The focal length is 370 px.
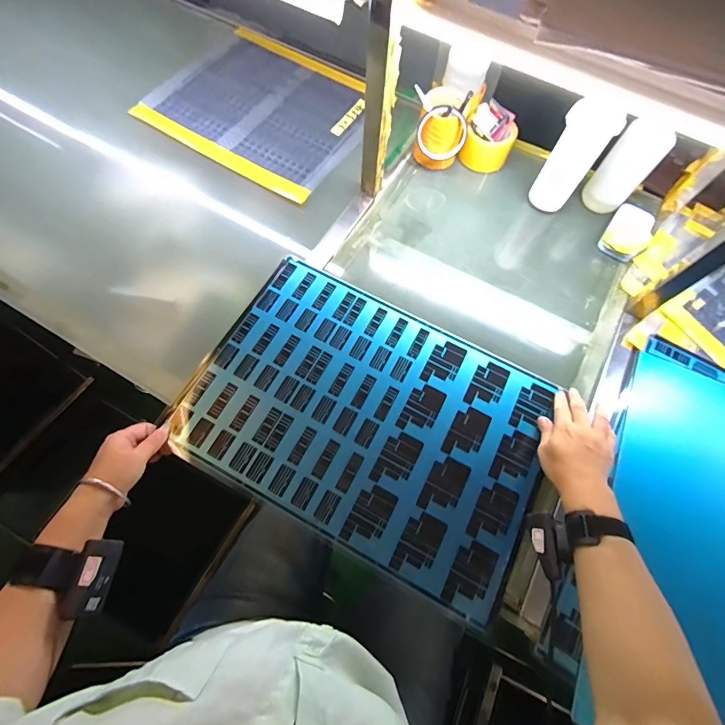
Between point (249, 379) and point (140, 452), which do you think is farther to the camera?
point (249, 379)

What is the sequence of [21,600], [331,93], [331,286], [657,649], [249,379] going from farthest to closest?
[331,93]
[331,286]
[249,379]
[21,600]
[657,649]

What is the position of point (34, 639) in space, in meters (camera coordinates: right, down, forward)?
(-0.299, 0.252, 0.337)

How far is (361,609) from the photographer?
551mm

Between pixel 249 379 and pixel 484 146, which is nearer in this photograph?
pixel 249 379

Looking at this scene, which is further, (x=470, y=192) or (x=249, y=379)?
(x=470, y=192)

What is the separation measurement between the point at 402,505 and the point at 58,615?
369 mm

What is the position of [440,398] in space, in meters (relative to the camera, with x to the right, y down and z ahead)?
(0.114, 0.053, 0.545)

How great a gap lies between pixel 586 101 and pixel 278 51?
2.115ft

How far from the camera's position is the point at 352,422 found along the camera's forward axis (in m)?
0.526

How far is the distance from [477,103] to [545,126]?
0.128 metres

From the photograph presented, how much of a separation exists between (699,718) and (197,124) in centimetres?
100.2

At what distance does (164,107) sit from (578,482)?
0.936 meters

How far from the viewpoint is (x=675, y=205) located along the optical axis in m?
0.677

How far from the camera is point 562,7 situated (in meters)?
0.407

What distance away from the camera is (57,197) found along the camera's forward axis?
96.0 cm

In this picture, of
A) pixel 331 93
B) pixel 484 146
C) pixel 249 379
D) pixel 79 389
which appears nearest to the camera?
pixel 249 379

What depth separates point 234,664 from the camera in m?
0.260

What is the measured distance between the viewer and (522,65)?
24.47 inches

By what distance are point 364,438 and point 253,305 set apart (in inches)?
10.56

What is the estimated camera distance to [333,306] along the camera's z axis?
0.589m

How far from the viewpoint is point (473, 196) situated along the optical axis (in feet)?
2.388

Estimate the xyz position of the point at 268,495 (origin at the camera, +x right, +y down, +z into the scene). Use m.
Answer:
(-0.123, 0.174, 0.484)
